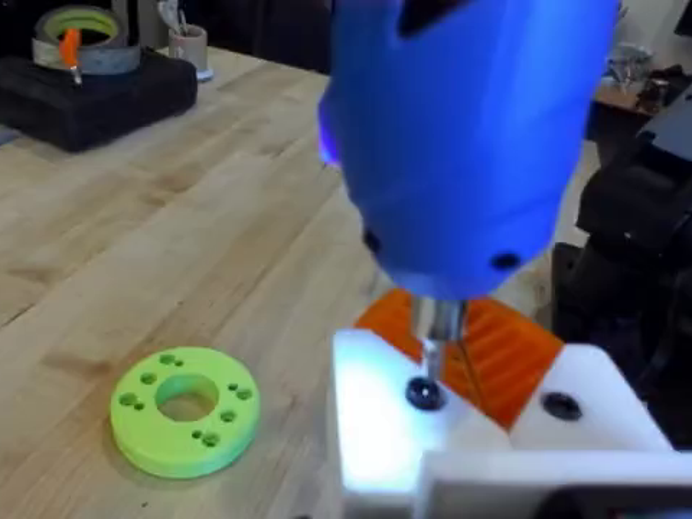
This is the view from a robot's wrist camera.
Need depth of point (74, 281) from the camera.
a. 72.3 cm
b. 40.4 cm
b. 40.4 cm
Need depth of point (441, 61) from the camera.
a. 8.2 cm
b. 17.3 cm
a. 8.2 cm
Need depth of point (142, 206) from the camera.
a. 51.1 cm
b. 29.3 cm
a. 51.1 cm
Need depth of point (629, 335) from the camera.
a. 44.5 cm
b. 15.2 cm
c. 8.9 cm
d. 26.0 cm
a. 44.5 cm
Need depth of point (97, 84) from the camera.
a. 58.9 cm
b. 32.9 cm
a. 58.9 cm
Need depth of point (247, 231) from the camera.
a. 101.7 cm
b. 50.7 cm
b. 50.7 cm
